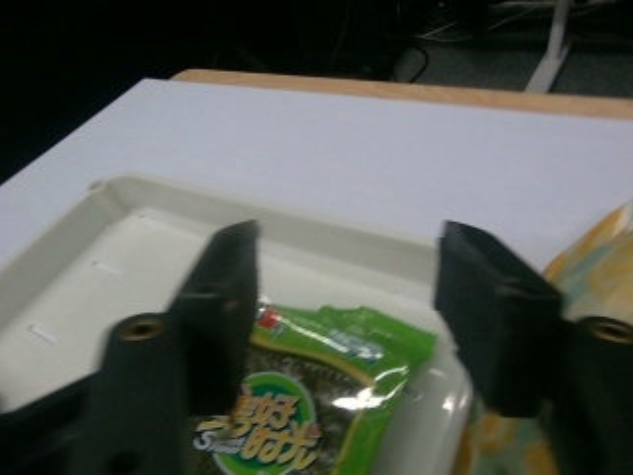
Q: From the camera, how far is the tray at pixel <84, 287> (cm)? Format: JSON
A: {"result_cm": 32.1}
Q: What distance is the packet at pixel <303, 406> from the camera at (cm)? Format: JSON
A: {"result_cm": 20.4}
